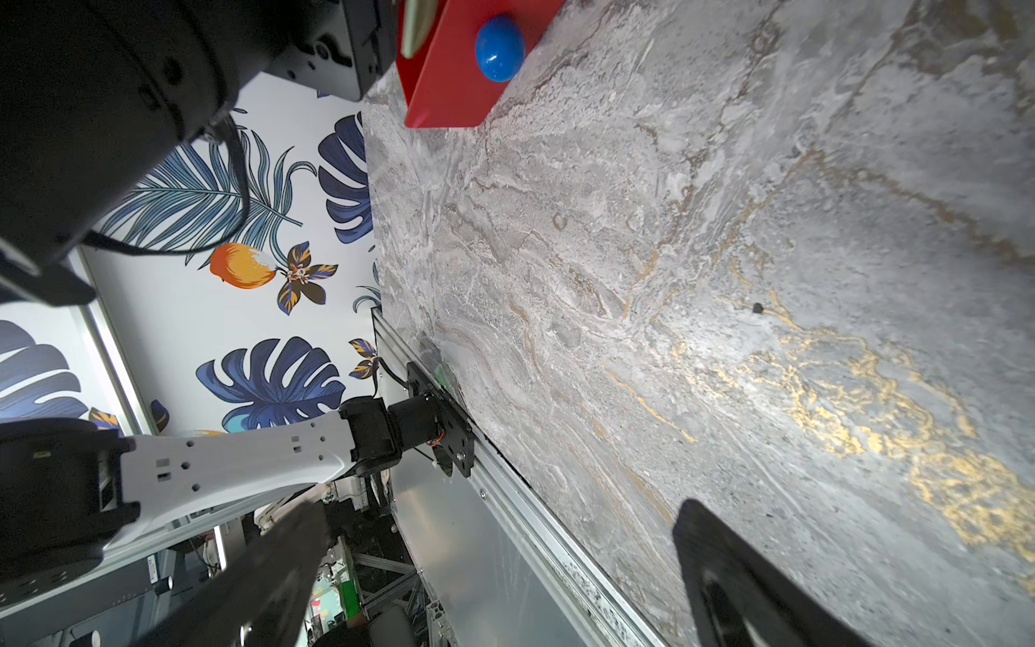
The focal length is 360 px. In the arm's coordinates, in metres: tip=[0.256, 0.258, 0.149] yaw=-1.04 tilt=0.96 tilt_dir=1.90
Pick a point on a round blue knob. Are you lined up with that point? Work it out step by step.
Round blue knob: at (501, 41)
Spot straight below the gripper: (745, 376)
Offset right in the image ≈ -0.141 m
Offset up in the image ≈ 0.157 m
Image right, in the arm's axes = (cos(yaw), sin(yaw)) = (cos(-1.04), sin(-1.04)) = (0.506, -0.862)
Image up, in the arm's axes = (-sin(yaw), cos(yaw)) = (0.862, 0.506)
Move = offset right × image right + offset up × image up = -0.141 × (0.506, -0.862) + 0.157 × (0.862, 0.506) = (0.064, 0.201) m
Goal = tip + move = (0.256, 0.258) + (0.064, 0.201) = (0.320, 0.459) m
Distance to move = √(0.064² + 0.201²) = 0.211 m
Lined up (within 0.02 m)? 0.211 ≥ 0.02, so no
